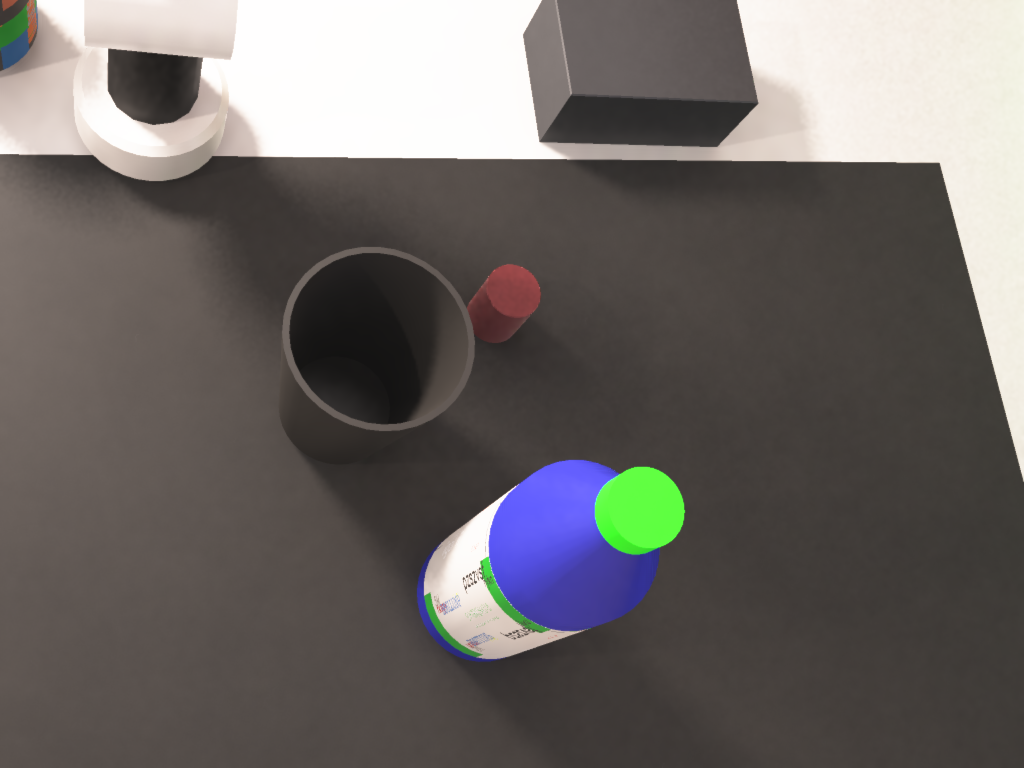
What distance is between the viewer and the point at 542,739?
0.631 m

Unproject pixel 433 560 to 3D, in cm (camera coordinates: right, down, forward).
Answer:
(-3.9, 8.7, 61.5)

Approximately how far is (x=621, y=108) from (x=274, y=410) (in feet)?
0.860

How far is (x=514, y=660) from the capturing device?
639 millimetres

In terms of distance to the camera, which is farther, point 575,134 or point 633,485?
point 575,134

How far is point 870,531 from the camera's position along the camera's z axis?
72.7 centimetres

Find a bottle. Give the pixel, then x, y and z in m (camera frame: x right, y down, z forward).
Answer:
(549, 559), at (0.015, 0.068, 0.481)

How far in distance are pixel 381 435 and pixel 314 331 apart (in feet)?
0.295

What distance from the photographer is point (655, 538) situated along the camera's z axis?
447mm

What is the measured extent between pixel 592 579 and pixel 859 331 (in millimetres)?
361

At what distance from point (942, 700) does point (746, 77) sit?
377 millimetres

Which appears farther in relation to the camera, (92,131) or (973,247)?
(973,247)

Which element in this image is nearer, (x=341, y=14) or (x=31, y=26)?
(x=31, y=26)

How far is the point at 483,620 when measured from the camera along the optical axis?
0.553 meters

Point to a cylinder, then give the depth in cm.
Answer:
(504, 303), 65.4 cm

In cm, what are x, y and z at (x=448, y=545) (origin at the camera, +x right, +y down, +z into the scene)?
(-3.0, 7.7, 59.5)

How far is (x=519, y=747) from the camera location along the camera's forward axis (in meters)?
0.626

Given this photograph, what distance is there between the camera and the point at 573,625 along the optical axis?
0.501 m

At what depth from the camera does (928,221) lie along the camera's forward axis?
2.663 feet
